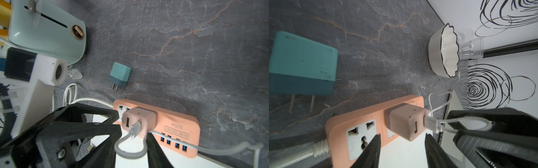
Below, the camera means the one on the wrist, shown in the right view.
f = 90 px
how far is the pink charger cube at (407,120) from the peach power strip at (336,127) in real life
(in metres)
My estimate is 0.070 metres.
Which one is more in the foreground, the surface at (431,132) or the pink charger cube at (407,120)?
That's the pink charger cube at (407,120).
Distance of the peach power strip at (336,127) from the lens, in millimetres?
Close to 92 millimetres.
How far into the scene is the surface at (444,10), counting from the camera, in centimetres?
The surface at (444,10) sits about 33.8 centimetres away.
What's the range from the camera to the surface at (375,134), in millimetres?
120 millimetres, roughly.
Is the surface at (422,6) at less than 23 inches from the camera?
yes
